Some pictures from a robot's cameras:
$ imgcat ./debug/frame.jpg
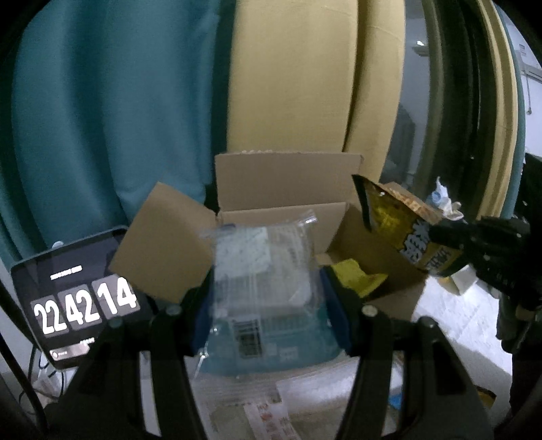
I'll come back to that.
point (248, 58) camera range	22.3 centimeters.
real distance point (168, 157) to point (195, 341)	27.4 centimeters.
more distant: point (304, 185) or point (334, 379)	Point (304, 185).
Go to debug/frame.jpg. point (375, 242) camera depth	34.1 centimeters.
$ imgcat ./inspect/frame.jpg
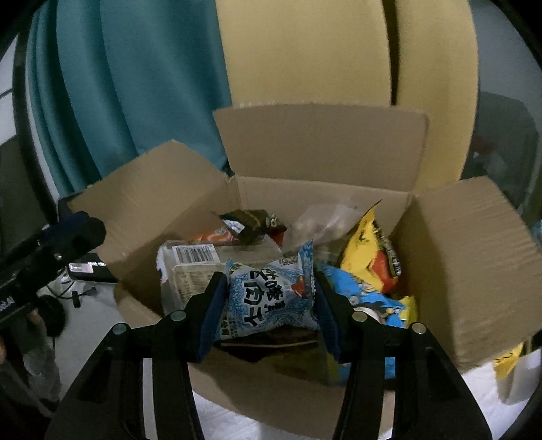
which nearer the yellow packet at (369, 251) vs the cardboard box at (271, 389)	The cardboard box.
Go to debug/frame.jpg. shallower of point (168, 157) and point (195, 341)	Point (195, 341).
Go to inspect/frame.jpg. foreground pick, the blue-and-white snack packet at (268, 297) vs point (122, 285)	The blue-and-white snack packet at (268, 297).
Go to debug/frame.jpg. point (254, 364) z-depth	7.5 centimeters.
